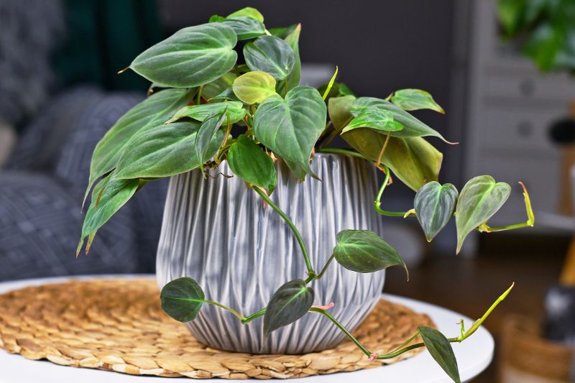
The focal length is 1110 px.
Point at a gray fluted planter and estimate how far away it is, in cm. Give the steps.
Location: (269, 251)
Edges: (157, 264), (381, 230)
Size in the image = √((381 - 157)² + (264 - 230)²) = 227 px
Real size ≈ 17.3 cm
Depth = focal length × real size / size in the image = 1110 × 17.3 / 227 = 84.6 cm
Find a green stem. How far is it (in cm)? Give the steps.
Location: (291, 226)
Edges: (256, 186), (315, 274)
Size in the image = √((315 - 256)² + (274 - 186)²) = 106 px
Real size ≈ 7.7 cm
Depth = focal length × real size / size in the image = 1110 × 7.7 / 106 = 80.6 cm
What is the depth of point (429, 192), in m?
0.782
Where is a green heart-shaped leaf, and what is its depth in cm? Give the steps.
Location: (133, 125)
Edges: (84, 197), (186, 89)
Size in the image = √((186 - 84)² + (197 - 89)²) = 149 px
Real size ≈ 11.6 cm
Depth = focal length × real size / size in the image = 1110 × 11.6 / 149 = 86.4 cm
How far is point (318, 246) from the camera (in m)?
0.841
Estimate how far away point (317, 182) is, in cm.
85.0
